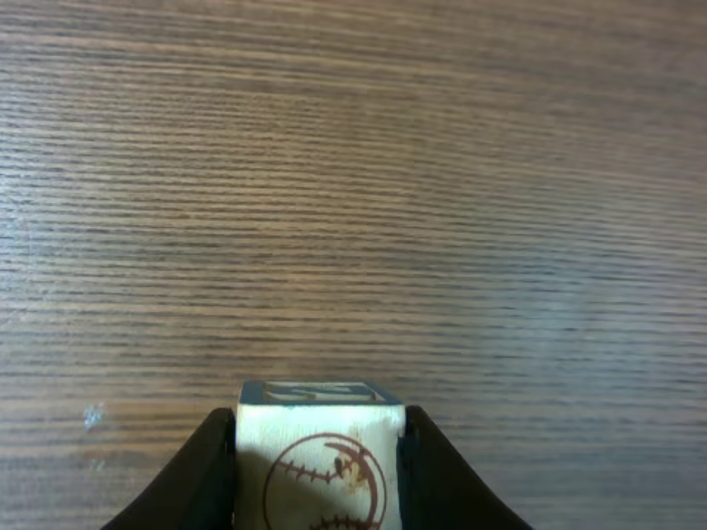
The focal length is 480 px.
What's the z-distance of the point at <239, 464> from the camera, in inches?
3.0 in
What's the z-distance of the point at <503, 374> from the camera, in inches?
5.8 in
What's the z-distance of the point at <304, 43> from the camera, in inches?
5.3 in
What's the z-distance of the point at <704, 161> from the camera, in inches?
6.5 in
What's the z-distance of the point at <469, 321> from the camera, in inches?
5.7 in
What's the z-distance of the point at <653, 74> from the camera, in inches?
6.3 in
